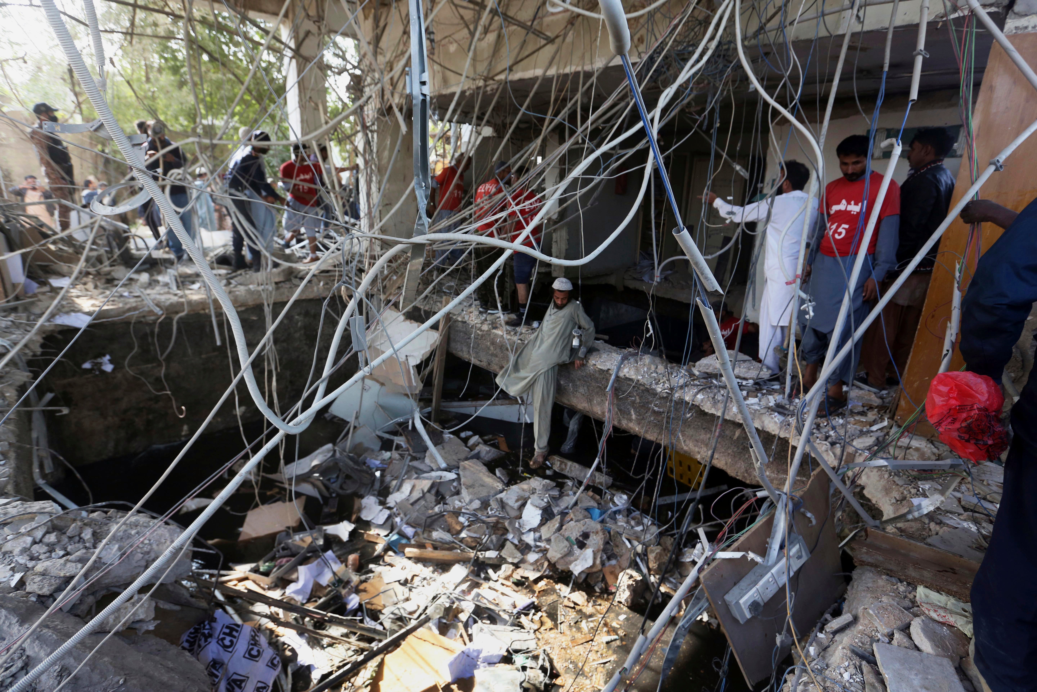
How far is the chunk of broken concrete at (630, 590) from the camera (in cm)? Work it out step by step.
Edges: (635, 570), (625, 606)
Real span ≈ 33.3 cm
Span in pixels = √((635 − 625)² + (606 − 570)²) = 37 px
Focal length ≈ 500 px
Depth = focal length × real span / span in pixels = 500 × 33.3 / 37 = 450.0 cm
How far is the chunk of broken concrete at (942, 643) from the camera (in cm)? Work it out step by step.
Edges: (910, 626), (967, 653)
Real span ≈ 25.8 cm
Span in pixels = √((967 − 910)² + (653 − 626)²) = 63 px
Depth = focal length × real span / span in pixels = 500 × 25.8 / 63 = 204.8 cm
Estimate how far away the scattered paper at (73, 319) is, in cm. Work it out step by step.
Edges: (55, 316), (88, 322)
Real span ≈ 32.9 cm
Span in pixels = √((88 − 55)² + (322 − 316)²) = 34 px
Depth = focal length × real span / span in pixels = 500 × 32.9 / 34 = 483.8 cm
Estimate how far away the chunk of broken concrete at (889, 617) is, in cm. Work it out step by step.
Edges: (880, 602), (901, 630)
Real span ≈ 15.2 cm
Span in pixels = √((901 − 880)² + (630 − 602)²) = 35 px
Depth = focal length × real span / span in pixels = 500 × 15.2 / 35 = 217.1 cm
